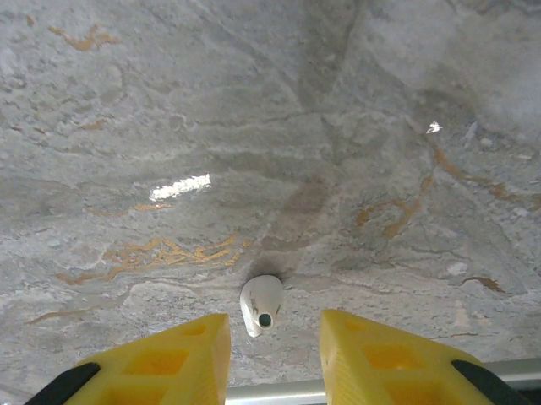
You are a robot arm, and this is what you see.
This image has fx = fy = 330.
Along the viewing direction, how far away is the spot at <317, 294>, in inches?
Approximately 4.5in.
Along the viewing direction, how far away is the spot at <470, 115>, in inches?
Approximately 3.0in.
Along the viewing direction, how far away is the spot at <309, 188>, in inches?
Approximately 3.6in.
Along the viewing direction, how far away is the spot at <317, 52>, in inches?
Approximately 2.9in.
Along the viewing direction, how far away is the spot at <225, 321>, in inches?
Approximately 3.4in.
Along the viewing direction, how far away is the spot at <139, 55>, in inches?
Approximately 3.0in.
